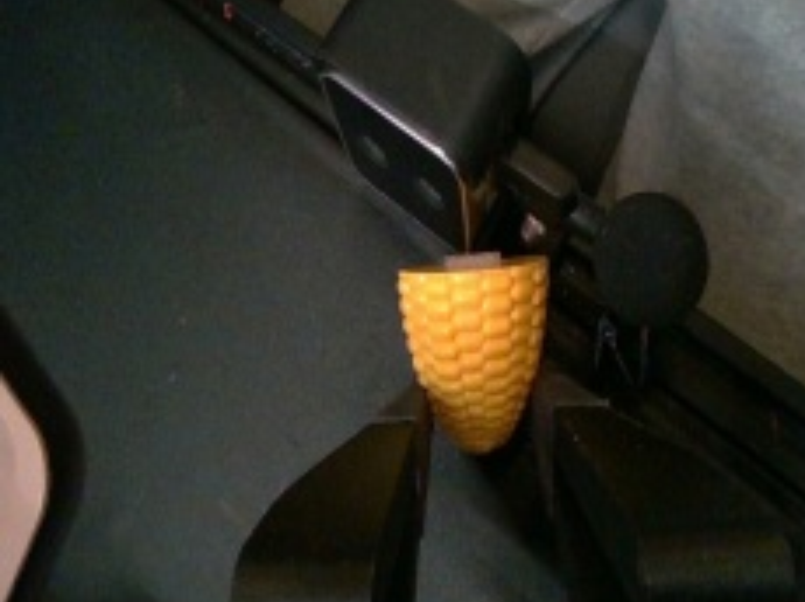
Q: Please work out how wide the black box @ [439, 68] is. Reply in plain English.
A: 4.6cm or so.
Q: Depth estimate for the black box @ [439, 68], please. Reply in plain English.
A: Looks like 12.1cm.
Q: Guess how far the corn @ [467, 348] is from the lens. Reply in plain English.
A: Close to 12.1cm.
